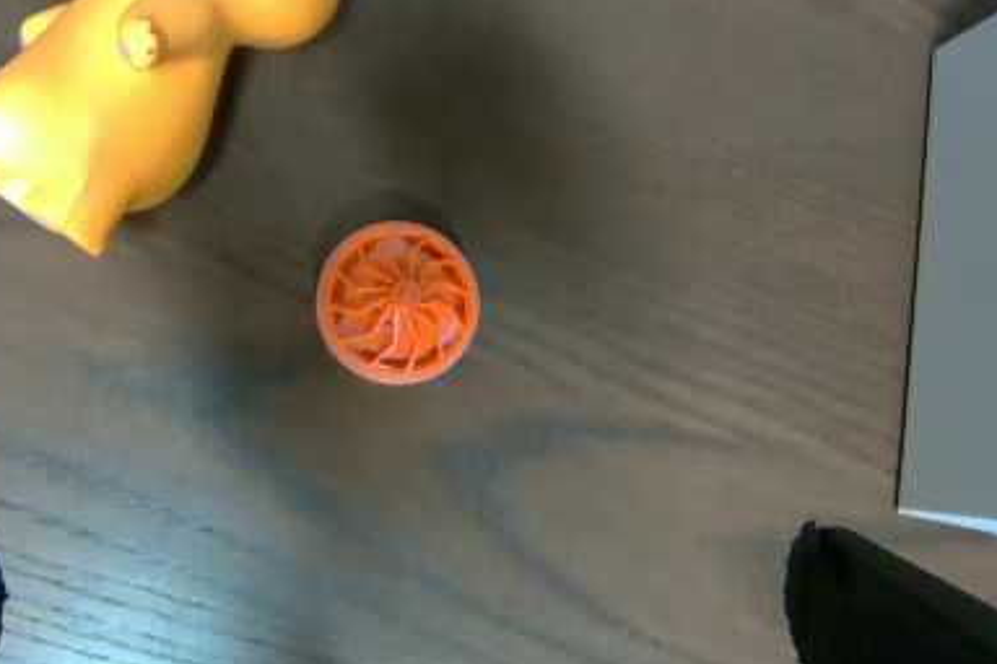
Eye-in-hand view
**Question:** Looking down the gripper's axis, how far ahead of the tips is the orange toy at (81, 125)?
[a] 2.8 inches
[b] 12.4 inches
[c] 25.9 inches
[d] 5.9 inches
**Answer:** [d] 5.9 inches

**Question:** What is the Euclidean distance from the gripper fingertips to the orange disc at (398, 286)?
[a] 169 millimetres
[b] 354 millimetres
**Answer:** [a] 169 millimetres

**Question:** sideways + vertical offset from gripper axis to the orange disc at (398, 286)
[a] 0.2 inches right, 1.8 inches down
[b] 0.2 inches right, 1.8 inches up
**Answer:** [a] 0.2 inches right, 1.8 inches down

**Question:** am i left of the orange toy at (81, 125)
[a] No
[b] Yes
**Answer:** [a] No

